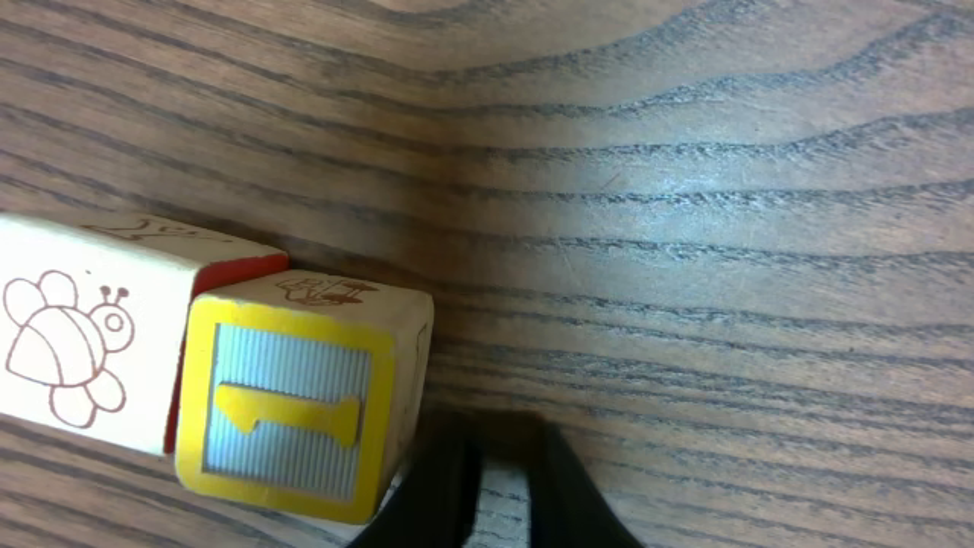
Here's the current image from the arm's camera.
Considering the white cube near x=107, y=273 and the yellow cube near x=309, y=340, which is farther from the gripper's fingertip position?
[A] the white cube [B] the yellow cube
A
Which horizontal direction must the bee drawing near x=66, y=341 itself travel to be centred in the picture?
[A] right [B] left
A
